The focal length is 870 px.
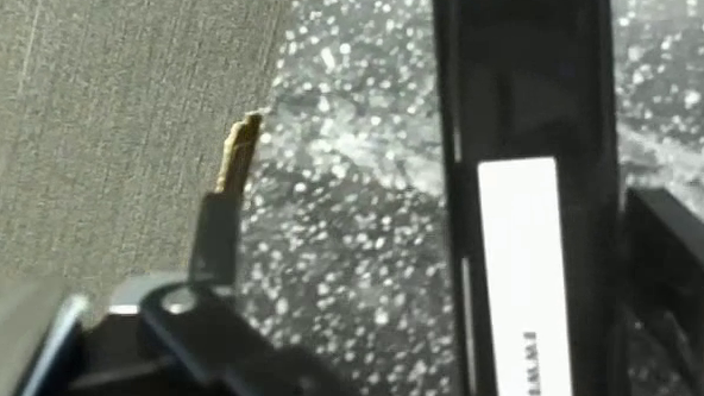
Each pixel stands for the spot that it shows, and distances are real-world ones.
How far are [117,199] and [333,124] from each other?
3.814ft

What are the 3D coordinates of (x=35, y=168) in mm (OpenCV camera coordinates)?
(-509, -47, 1366)

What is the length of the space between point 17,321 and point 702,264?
10.0 centimetres

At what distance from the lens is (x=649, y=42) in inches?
8.02

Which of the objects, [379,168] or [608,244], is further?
[379,168]

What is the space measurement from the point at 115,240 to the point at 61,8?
375 millimetres

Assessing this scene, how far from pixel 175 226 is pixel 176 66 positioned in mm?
241

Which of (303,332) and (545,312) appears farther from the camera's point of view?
(303,332)

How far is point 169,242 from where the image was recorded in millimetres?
1296

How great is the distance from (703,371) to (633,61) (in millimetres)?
92

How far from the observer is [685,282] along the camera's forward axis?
0.455 ft

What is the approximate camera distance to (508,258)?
0.565 feet

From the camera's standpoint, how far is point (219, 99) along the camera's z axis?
1.27 metres

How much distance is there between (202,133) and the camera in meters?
1.28

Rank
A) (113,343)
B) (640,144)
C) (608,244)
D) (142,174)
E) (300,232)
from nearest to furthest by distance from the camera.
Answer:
(113,343) → (608,244) → (640,144) → (300,232) → (142,174)

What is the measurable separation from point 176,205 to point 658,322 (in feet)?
3.90

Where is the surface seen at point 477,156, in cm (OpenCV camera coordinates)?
(2.4, -0.8, 17.3)

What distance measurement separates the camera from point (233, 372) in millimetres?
106

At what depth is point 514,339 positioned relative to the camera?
0.566 feet

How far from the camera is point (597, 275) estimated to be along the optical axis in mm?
169

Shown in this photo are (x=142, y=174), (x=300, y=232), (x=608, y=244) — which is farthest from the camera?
(x=142, y=174)

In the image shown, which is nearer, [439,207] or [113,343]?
[113,343]

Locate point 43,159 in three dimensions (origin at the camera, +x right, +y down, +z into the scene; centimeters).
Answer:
(-49.4, -6.1, 136.1)
